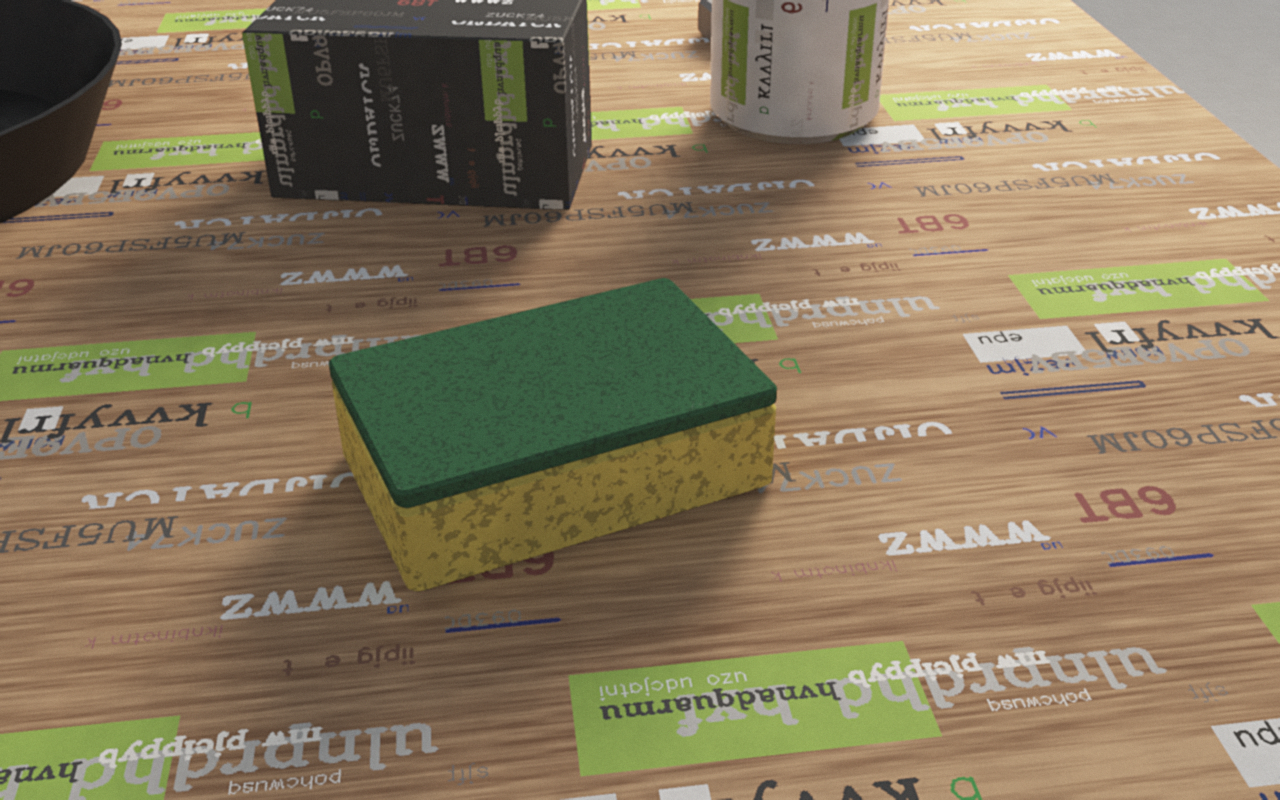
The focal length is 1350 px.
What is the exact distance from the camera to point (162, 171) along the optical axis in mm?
591

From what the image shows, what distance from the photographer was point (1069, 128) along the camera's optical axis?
2.036 ft

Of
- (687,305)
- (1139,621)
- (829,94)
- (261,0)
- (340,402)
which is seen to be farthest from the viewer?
(261,0)

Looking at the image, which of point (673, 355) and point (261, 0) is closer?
point (673, 355)

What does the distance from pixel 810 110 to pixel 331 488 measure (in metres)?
0.296

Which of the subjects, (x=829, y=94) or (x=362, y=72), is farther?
(x=829, y=94)

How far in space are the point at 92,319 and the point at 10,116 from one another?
0.205 meters

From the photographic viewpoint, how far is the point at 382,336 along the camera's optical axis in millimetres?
475

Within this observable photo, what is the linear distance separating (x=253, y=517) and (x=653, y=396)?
12.2 cm

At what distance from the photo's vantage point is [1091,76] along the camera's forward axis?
0.674 m

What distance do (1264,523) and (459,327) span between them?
9.52 inches

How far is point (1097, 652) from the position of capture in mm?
344

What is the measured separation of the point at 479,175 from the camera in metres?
0.551

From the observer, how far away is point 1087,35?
2.373 ft

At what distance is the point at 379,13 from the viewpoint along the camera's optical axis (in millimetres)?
543

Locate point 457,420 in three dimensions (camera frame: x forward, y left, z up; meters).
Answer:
(0.370, 0.050, -0.006)

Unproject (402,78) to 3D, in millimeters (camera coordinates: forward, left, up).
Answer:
(531, 93, 126)
